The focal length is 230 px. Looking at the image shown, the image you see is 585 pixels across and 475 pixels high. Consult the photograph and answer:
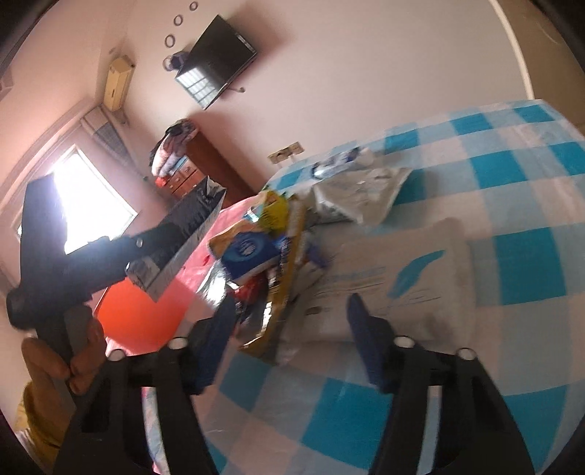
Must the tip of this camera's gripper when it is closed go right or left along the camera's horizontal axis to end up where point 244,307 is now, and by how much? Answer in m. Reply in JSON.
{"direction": "left", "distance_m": 0.048}

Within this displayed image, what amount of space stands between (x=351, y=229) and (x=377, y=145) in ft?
0.57

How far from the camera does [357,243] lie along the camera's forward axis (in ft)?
0.60

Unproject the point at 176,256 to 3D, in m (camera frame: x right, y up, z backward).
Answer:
(-0.100, -0.013, -0.172)

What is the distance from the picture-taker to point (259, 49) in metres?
1.01

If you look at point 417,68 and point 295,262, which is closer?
point 295,262

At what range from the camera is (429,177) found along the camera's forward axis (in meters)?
0.20

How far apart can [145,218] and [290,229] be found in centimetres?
288.3

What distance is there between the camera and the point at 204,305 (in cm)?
31.3

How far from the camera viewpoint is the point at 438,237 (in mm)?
130

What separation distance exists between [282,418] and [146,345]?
30.3 centimetres

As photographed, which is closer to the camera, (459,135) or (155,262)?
(155,262)

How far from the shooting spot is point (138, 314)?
28.8cm

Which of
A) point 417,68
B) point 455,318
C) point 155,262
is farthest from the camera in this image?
point 417,68

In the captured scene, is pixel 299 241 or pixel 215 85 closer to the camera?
pixel 299 241

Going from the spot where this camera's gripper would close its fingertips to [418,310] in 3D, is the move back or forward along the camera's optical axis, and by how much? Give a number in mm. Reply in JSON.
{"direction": "back", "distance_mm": 20}

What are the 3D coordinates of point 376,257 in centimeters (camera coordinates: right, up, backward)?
(5.9, -1.2, -15.6)

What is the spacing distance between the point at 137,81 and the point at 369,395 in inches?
110.94

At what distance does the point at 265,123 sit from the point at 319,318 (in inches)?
66.21

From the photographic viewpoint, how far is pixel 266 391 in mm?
158

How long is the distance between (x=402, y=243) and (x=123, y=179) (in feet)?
10.09

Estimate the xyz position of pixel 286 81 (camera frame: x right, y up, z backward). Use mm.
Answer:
(-50, 1023, -1175)

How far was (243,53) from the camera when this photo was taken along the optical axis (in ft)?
3.27

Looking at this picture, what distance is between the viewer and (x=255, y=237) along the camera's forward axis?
0.22 m

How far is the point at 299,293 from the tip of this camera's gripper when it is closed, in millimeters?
70

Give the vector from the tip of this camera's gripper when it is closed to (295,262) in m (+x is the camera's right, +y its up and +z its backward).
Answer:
(0.000, 0.020, -0.052)

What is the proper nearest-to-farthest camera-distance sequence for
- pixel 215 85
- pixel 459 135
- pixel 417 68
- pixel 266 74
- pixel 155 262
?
1. pixel 155 262
2. pixel 459 135
3. pixel 417 68
4. pixel 266 74
5. pixel 215 85
